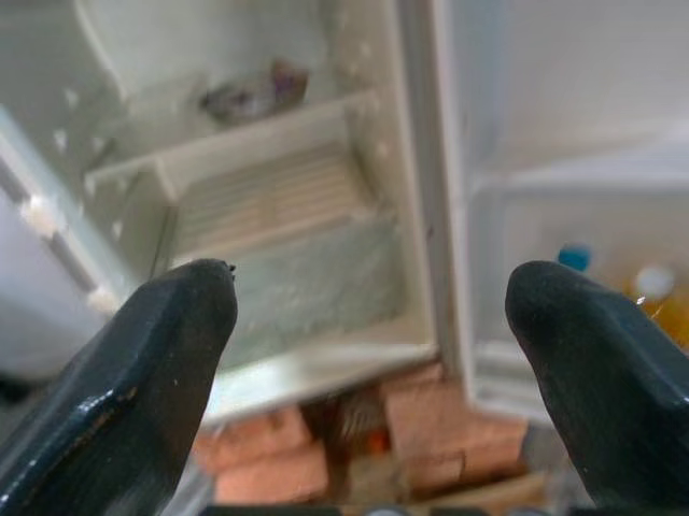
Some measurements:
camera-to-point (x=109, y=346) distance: 0.06 m
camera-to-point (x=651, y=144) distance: 0.38 m
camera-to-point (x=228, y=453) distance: 0.81 m
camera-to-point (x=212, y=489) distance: 0.88 m
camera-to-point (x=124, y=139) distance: 0.58 m
